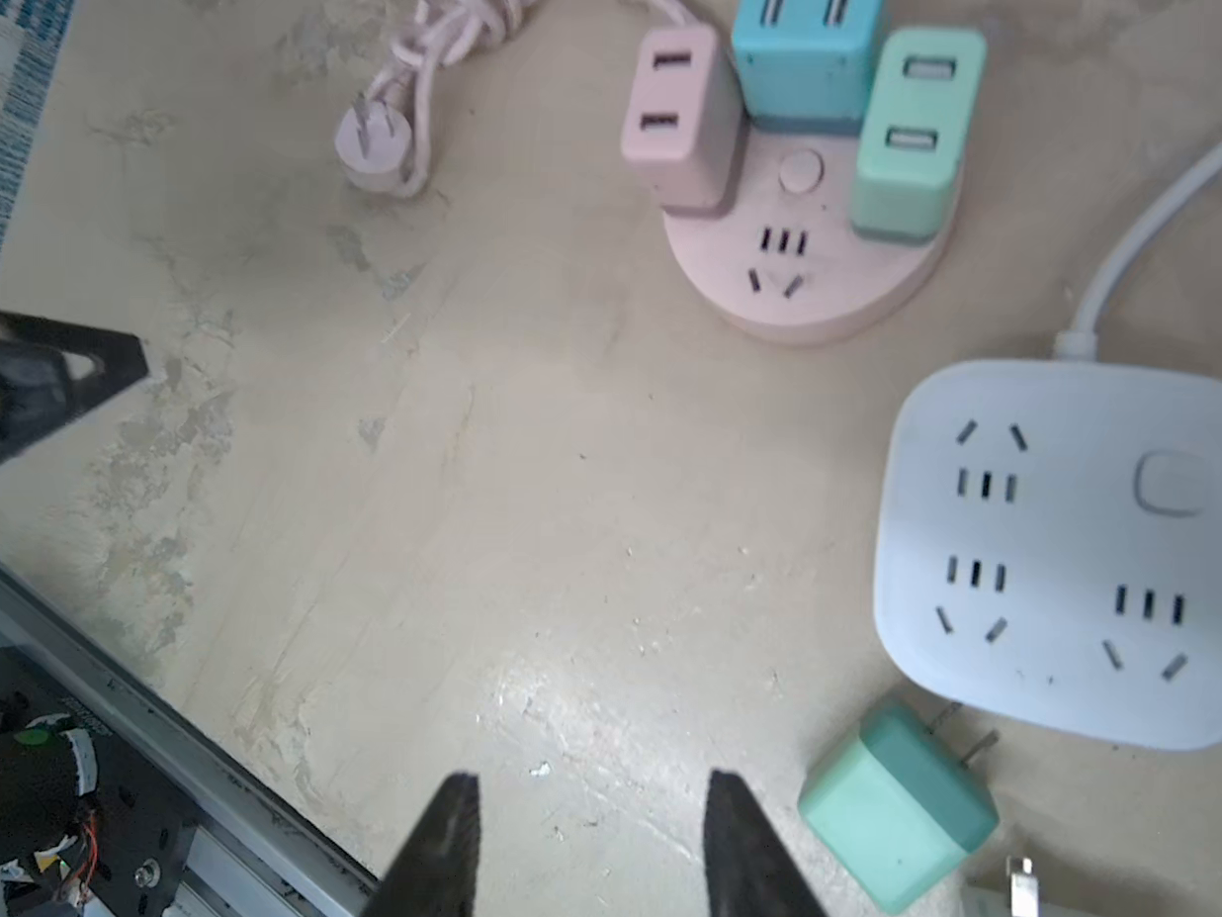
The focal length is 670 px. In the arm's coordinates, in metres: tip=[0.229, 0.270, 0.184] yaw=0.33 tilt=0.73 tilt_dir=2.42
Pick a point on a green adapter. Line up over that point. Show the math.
Green adapter: pixel (913, 134)
Spot straight below the gripper: (771, 652)
Offset right in the picture ~ 0.054 m
Offset up in the picture ~ 0.137 m
Picture right, in the arm's axes = (cos(yaw), sin(yaw)) = (cos(0.33), sin(0.33)) = (0.946, 0.324)
Picture up, in the arm's axes = (-sin(yaw), cos(yaw)) = (-0.324, 0.946)
Move = offset right * picture right + offset up * picture up = 0.054 * (0.946, 0.324) + 0.137 * (-0.324, 0.946) = (0.007, 0.147) m
New position = tip + move = (0.229, 0.270) + (0.007, 0.147) = (0.236, 0.417) m
Length of the move = sqrt(0.007**2 + 0.147**2) = 0.147 m
Lined up before the move (within 0.02 m)? 0.147 >= 0.02, so no
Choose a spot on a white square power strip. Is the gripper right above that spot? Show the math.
White square power strip: pixel (1081, 554)
Spot straight below the gripper: (771, 652)
Offset right in the picture ~ 0.092 m
Offset up in the picture ~ 0.034 m
Picture right, in the arm's axes = (cos(yaw), sin(yaw)) = (cos(0.33), sin(0.33)) = (0.946, 0.324)
Picture up, in the arm's axes = (-sin(yaw), cos(yaw)) = (-0.324, 0.946)
Move = offset right * picture right + offset up * picture up = 0.092 * (0.946, 0.324) + 0.034 * (-0.324, 0.946) = (0.076, 0.062) m
New position = tip + move = (0.229, 0.270) + (0.076, 0.062) = (0.305, 0.332) m
Length of the move = sqrt(0.076**2 + 0.062**2) = 0.098 m
Lined up (within 0.02 m)? 0.098 >= 0.02, so no
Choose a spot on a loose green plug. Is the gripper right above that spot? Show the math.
Loose green plug: pixel (898, 806)
Spot straight below the gripper: (771, 652)
Offset right in the picture ~ 0.040 m
Offset up in the picture ~ -0.038 m
Picture right, in the arm's axes = (cos(yaw), sin(yaw)) = (cos(0.33), sin(0.33)) = (0.946, 0.324)
Picture up, in the arm's axes = (-sin(yaw), cos(yaw)) = (-0.324, 0.946)
Move = offset right * picture right + offset up * picture up = 0.040 * (0.946, 0.324) + (-0.038) * (-0.324, 0.946) = (0.050, -0.023) m
New position = tip + move = (0.229, 0.270) + (0.050, -0.023) = (0.279, 0.247) m
Length of the move = sqrt(0.050**2 + (-0.023)**2) = 0.055 m
Lined up (within 0.02 m)? 0.055 >= 0.02, so no
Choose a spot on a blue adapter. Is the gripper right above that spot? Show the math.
Blue adapter: pixel (809, 42)
Spot straight below the gripper: (771, 652)
Offset right in the picture ~ 0.030 m
Offset up in the picture ~ 0.167 m
Picture right, in the arm's axes = (cos(yaw), sin(yaw)) = (cos(0.33), sin(0.33)) = (0.946, 0.324)
Picture up, in the arm's axes = (-sin(yaw), cos(yaw)) = (-0.324, 0.946)
Move = offset right * picture right + offset up * picture up = 0.030 * (0.946, 0.324) + 0.167 * (-0.324, 0.946) = (-0.026, 0.168) m
New position = tip + move = (0.229, 0.270) + (-0.026, 0.168) = (0.203, 0.438) m
Length of the move = sqrt((-0.026)**2 + 0.168**2) = 0.170 m
Lined up (within 0.02 m)? 0.170 >= 0.02, so no
